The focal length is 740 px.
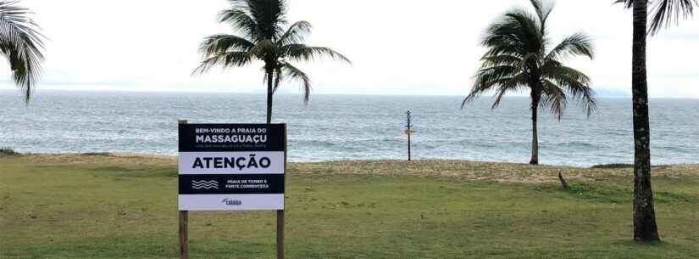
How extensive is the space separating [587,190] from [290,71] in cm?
948

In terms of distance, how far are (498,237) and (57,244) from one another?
641 cm

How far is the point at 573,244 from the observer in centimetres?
1058

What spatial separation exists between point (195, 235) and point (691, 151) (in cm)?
5873

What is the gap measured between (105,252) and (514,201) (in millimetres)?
9747

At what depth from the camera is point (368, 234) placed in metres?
11.5

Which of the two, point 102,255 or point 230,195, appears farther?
point 102,255

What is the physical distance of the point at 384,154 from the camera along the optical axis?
5425cm

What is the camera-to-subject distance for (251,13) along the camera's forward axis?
2275 centimetres

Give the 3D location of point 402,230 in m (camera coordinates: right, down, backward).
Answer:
(0.86, 1.63, -11.98)

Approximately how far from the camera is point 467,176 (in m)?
21.7

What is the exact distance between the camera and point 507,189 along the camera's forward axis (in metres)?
18.6

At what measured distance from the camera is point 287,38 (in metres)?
22.8

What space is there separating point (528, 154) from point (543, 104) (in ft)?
102

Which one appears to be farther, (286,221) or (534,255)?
(286,221)

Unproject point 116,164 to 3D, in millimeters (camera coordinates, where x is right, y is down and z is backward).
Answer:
(-7747, 1155, -24609)

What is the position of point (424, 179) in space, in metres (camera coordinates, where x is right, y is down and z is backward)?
(2.13, 1.41, -20.89)

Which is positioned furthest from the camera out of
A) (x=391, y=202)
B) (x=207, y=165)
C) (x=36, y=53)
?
(x=391, y=202)

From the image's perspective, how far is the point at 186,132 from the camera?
7.55 m

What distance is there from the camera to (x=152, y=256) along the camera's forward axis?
30.5ft

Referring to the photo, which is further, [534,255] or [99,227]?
[99,227]

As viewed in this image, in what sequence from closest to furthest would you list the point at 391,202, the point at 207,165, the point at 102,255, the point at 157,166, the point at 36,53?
1. the point at 207,165
2. the point at 102,255
3. the point at 36,53
4. the point at 391,202
5. the point at 157,166

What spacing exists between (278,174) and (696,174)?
721 inches
